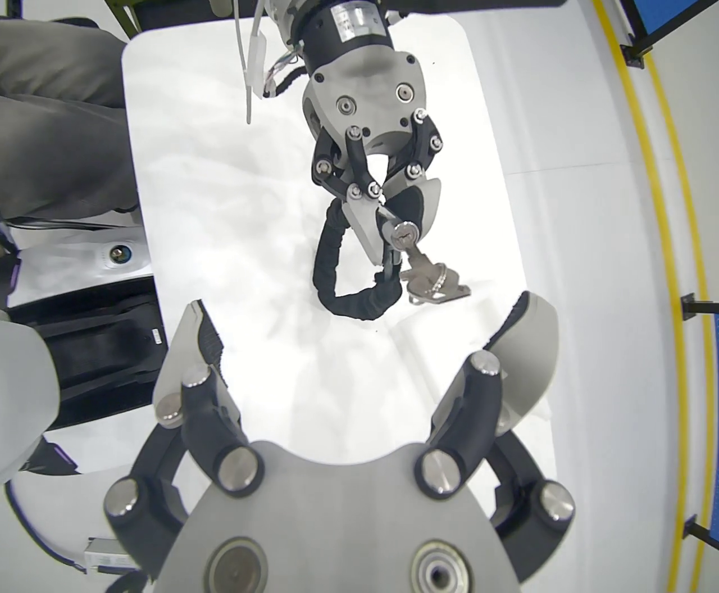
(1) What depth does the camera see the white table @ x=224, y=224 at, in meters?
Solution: 0.401
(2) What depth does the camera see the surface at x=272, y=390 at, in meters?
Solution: 0.406
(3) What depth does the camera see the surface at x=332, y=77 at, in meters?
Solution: 0.153
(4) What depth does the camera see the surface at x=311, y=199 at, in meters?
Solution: 0.421
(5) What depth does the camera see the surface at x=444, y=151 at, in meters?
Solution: 0.459
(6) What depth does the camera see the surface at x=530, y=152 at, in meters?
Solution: 1.200
